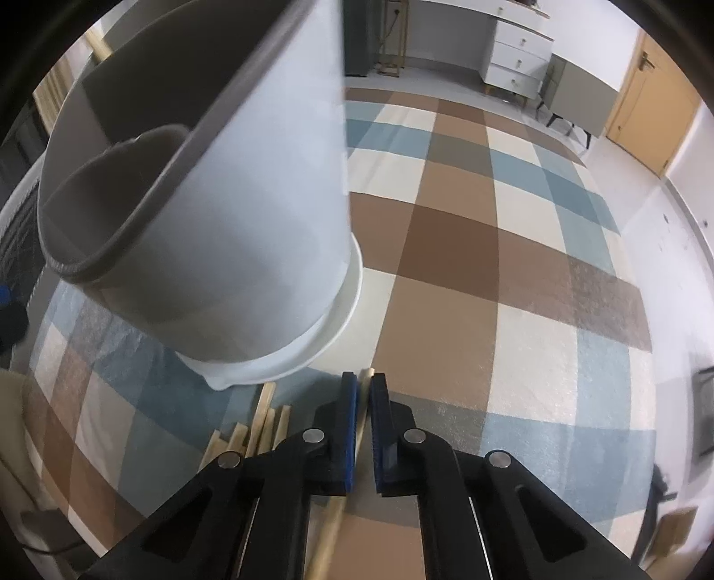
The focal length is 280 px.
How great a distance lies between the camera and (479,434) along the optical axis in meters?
0.12

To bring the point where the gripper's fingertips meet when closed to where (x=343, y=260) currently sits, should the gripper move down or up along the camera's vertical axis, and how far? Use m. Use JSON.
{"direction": "up", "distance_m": 0.056}

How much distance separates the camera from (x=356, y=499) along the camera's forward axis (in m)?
0.10

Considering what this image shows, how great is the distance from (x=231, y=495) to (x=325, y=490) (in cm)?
2.7

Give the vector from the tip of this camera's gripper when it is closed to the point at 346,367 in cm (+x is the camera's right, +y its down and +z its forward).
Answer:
(-1.0, -0.8, 0.3)

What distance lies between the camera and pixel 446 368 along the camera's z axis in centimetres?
13.2

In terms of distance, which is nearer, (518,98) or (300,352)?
(300,352)

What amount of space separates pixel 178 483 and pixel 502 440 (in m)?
0.17

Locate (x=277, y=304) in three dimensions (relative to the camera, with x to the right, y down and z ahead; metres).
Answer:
(-0.025, -0.002, 0.078)

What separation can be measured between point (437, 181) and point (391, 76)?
1.69m

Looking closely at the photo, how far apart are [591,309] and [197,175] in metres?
0.22

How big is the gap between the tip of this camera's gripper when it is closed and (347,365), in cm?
1.4

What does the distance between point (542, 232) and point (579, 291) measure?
0.06 meters

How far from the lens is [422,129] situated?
0.782 feet

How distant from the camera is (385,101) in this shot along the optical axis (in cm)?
27.4

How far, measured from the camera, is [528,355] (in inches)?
5.28

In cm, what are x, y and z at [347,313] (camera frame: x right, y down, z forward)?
(-0.7, 0.2, 12.6)

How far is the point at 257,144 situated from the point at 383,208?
15.2cm

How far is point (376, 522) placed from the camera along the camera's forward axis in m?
0.10

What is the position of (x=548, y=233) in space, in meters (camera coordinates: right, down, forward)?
(0.146, -0.061, 0.177)

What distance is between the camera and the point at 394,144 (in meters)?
0.22

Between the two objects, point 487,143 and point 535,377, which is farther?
point 487,143

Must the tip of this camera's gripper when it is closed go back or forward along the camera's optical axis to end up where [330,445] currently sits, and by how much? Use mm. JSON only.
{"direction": "back", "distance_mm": 52}

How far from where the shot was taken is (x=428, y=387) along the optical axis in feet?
0.42

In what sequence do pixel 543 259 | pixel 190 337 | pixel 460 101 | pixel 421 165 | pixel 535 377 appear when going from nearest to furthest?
pixel 190 337
pixel 535 377
pixel 543 259
pixel 421 165
pixel 460 101

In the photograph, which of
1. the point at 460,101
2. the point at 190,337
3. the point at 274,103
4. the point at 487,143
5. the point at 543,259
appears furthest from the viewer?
the point at 460,101

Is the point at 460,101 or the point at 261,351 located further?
the point at 460,101
